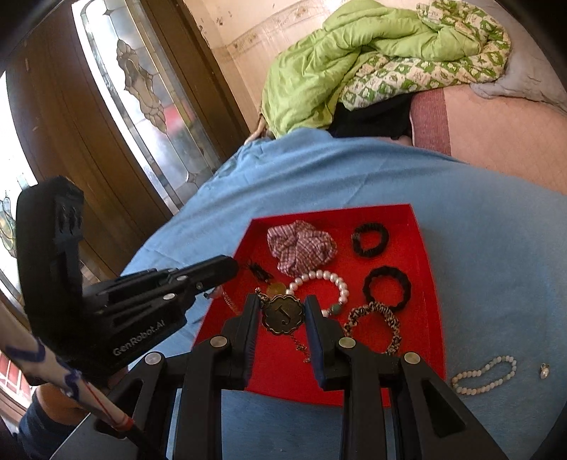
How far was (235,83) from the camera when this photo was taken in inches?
35.23

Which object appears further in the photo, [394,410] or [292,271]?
[292,271]

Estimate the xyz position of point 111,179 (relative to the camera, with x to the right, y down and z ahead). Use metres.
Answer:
(-0.672, -0.260, 0.653)

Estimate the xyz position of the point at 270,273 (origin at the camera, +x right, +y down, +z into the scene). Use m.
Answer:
(-0.011, 0.038, 0.283)

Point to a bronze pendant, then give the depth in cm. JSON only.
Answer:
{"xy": [282, 315], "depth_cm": 11.9}

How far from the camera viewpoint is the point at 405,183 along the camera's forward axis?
0.335m

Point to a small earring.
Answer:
(544, 371)

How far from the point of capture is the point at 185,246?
40.6 centimetres

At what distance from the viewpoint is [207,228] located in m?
0.418

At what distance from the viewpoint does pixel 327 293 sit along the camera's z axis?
0.768 feet

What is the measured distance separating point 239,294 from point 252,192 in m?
0.257

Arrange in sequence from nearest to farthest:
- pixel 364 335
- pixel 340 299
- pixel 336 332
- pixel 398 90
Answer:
pixel 336 332
pixel 364 335
pixel 340 299
pixel 398 90

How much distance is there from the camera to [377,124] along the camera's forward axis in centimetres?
48.1

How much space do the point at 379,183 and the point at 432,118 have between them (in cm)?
25.3

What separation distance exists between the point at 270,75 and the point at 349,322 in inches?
30.55

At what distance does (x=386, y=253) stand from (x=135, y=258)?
540 mm

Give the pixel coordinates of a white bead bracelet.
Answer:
[484,375]

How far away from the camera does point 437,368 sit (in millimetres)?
118

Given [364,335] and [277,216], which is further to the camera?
[277,216]

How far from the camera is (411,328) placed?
6.71 inches
